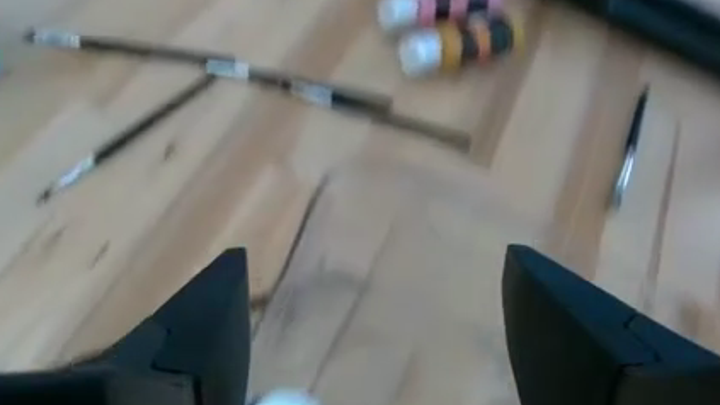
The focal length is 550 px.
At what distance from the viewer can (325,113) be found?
385 millimetres

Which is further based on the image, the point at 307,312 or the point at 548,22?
the point at 548,22

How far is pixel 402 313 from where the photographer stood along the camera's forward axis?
0.331 m

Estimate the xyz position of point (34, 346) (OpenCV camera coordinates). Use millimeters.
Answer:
(-166, 74, 271)

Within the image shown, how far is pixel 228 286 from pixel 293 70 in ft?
1.084

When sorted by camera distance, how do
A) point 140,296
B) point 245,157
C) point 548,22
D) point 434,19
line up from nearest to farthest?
point 140,296 < point 245,157 < point 434,19 < point 548,22

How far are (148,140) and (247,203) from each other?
76 mm

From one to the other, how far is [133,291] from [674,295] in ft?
1.144

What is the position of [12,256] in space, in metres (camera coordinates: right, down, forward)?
(-0.190, 0.029, 0.287)

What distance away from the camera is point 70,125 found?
1.087ft

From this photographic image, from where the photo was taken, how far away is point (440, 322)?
33.5cm

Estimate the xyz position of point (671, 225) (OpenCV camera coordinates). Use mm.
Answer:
(225, 16, 416)

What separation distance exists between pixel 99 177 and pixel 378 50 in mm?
226

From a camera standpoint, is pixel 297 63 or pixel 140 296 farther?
pixel 297 63

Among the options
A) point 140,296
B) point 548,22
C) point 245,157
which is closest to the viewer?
point 140,296

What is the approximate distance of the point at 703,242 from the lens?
41.7 cm

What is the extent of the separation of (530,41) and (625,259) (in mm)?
198

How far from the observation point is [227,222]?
1.080 feet

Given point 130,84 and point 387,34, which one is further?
point 387,34

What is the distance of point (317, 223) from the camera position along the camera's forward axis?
345 millimetres

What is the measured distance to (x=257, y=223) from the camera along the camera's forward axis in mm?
334

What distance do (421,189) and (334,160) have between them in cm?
6.2

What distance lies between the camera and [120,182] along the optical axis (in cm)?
32.3
